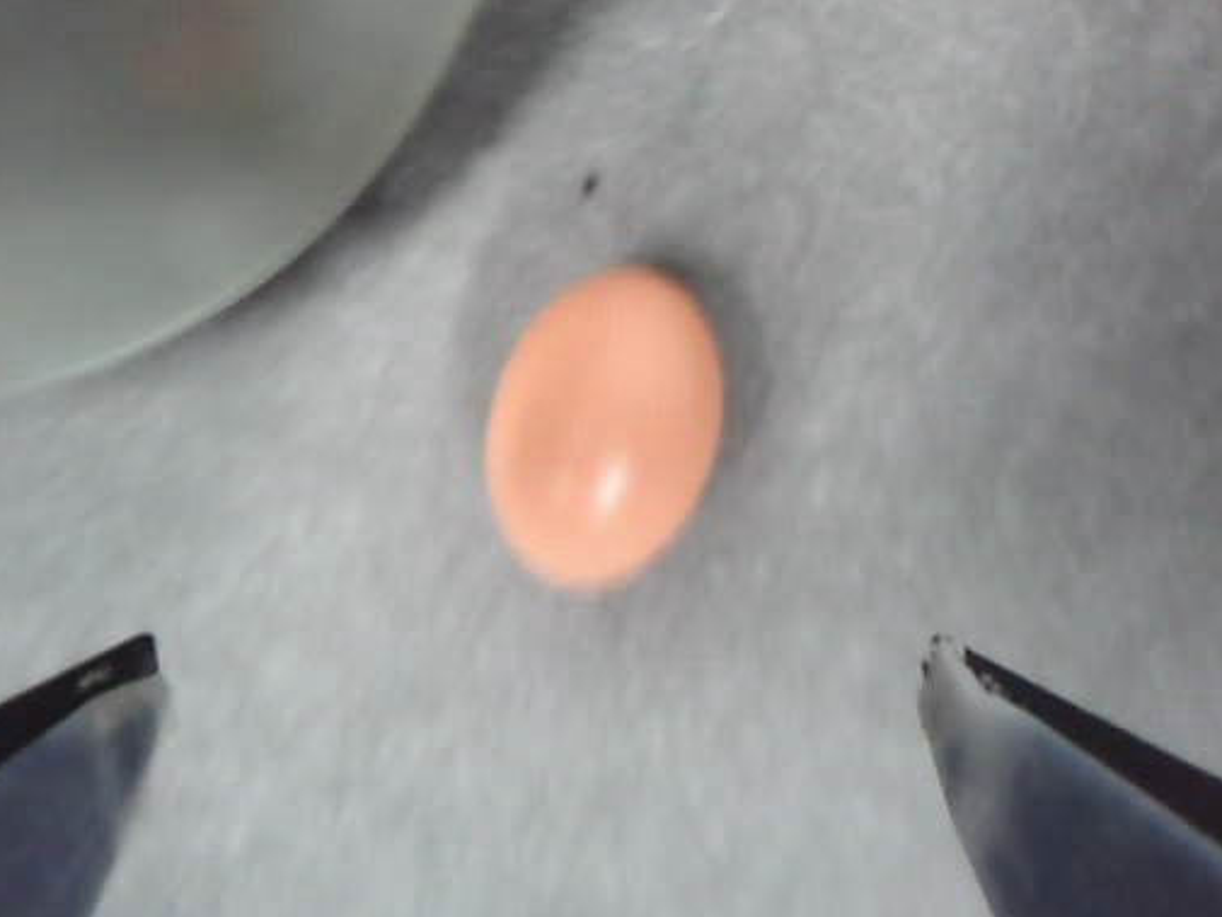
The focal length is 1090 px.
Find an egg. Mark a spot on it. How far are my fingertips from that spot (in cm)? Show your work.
Where the fingertips would meet: pixel (548, 664), depth ≈ 13.4 cm
Egg: pixel (608, 402), depth ≈ 19.6 cm
Ahead = object depth - fingertip depth = 19.6 - 13.4 = 6.2 cm
Right of the fingertips ≈ 1.1 cm
Down from the fingertips ≈ -3.5 cm
Distance = √(ahead² + right² + down²) = √(6.2² + 1.1² + (-3.5)²) = 7.2 cm
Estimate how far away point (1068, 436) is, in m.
0.218
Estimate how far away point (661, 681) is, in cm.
22.6
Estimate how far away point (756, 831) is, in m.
0.221
